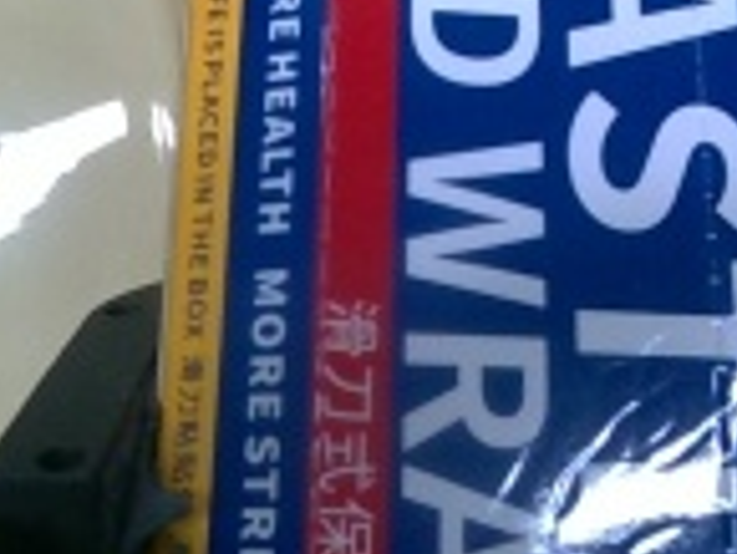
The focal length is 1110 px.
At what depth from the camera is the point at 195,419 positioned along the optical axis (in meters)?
0.083

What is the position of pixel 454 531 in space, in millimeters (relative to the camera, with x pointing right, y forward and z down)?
(6, 80, 18)

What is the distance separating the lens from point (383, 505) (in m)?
0.080

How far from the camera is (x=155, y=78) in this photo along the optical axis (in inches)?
14.27

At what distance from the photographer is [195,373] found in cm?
8.4

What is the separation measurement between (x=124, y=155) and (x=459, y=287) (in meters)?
0.290

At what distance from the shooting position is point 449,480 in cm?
8.1

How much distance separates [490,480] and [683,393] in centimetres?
1.7

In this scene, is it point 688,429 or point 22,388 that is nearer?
point 688,429

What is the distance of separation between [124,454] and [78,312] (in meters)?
0.288

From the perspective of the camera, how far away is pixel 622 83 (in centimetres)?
9.1

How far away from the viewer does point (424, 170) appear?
3.48 inches

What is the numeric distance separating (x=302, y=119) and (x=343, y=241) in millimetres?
11

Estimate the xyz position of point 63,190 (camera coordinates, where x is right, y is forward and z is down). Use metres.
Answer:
(-0.098, 0.356, -0.028)

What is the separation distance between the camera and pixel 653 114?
0.298ft

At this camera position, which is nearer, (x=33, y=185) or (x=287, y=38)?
(x=287, y=38)

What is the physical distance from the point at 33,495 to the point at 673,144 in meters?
0.056

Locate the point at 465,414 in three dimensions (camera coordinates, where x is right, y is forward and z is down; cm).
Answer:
(0.7, 8.3, 1.0)

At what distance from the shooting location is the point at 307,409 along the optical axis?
0.083 meters

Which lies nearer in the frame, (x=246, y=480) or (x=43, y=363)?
(x=246, y=480)
